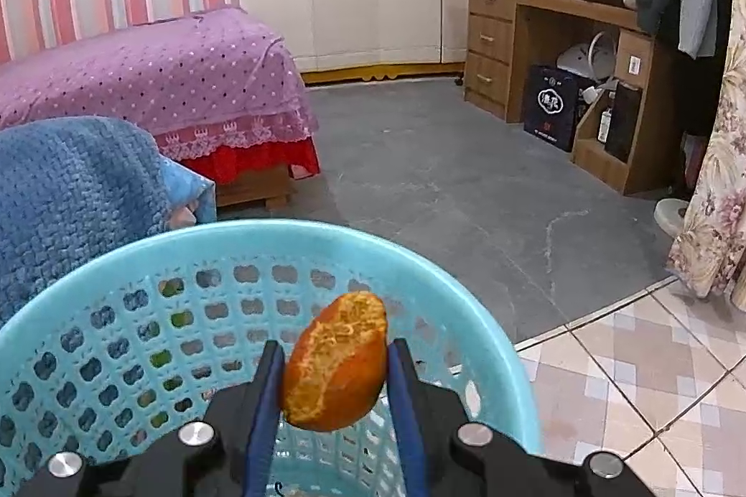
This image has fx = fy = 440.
Operator: Please give distance of the blue basket seen at (44,310) from the orange peel seen at (334,361). A rough figure will do.
Robot: 18 cm
Operator: whats closer to the camera the blue basket seen at (44,310) or the orange peel seen at (334,361)
Robot: the orange peel
